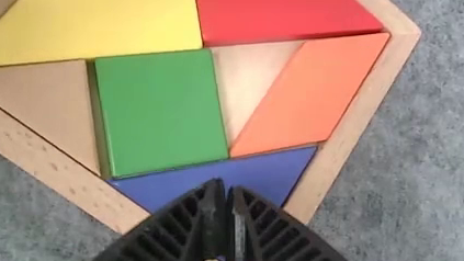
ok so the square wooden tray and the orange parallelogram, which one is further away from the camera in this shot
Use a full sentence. Measured from the camera, the farther of the square wooden tray and the orange parallelogram is the orange parallelogram.
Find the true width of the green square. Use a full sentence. The real width of the green square is roughly 0.036 m.
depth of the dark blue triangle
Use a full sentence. The distance between the lens and the dark blue triangle is 0.161 m.
